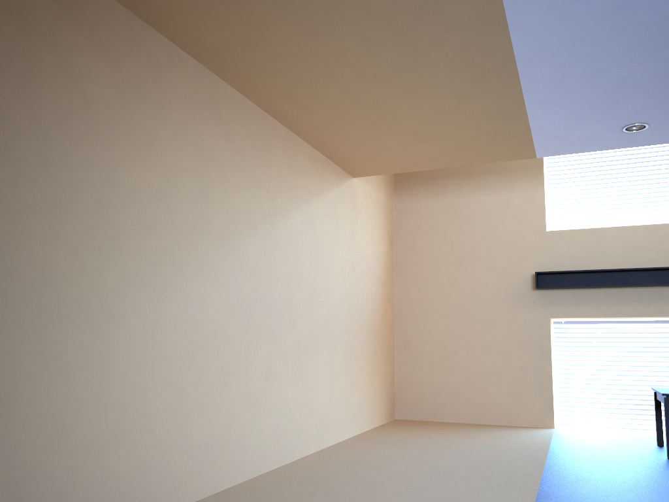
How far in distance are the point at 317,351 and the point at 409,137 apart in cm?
228

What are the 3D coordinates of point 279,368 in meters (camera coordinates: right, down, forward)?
(-0.48, 0.89, 5.04)

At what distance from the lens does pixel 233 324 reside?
440 cm

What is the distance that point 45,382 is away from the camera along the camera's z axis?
2823 millimetres

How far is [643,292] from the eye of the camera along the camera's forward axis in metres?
7.12

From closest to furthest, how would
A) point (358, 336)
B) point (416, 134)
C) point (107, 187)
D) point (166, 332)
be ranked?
point (107, 187) → point (166, 332) → point (416, 134) → point (358, 336)

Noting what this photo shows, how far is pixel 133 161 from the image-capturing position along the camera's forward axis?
3464 mm

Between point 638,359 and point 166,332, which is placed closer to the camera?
point 166,332

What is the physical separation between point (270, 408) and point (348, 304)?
2.05 metres

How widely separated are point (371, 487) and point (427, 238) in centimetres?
461

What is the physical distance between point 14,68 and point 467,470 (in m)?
4.30

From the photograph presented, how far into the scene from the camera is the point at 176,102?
3873mm

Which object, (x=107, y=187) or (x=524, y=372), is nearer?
(x=107, y=187)

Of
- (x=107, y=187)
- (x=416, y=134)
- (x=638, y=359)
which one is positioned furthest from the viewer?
(x=638, y=359)

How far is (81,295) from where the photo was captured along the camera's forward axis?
305 centimetres

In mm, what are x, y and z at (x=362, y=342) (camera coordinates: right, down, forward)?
(345, 929, 7029)

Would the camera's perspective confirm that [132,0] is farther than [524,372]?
No

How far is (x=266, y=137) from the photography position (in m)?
5.00

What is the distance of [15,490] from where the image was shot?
2.65 metres

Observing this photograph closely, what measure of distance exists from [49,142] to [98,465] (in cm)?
171

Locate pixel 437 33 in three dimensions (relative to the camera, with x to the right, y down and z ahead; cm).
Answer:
(66, -149, 371)

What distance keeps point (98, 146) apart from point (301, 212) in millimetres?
2578

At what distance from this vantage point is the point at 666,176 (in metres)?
7.50
